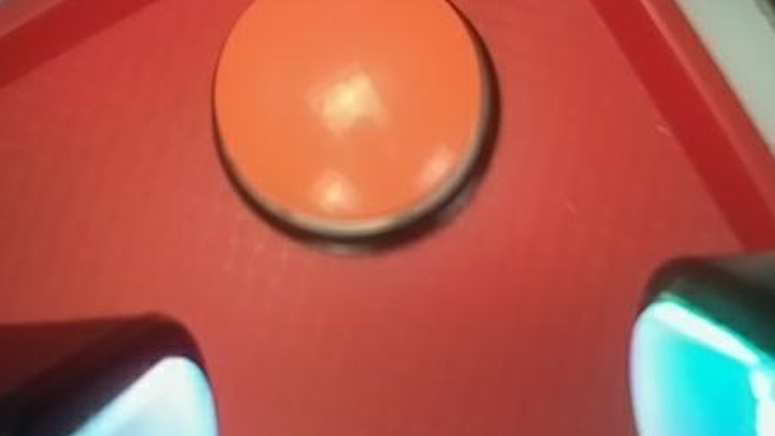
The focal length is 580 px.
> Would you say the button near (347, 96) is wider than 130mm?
no
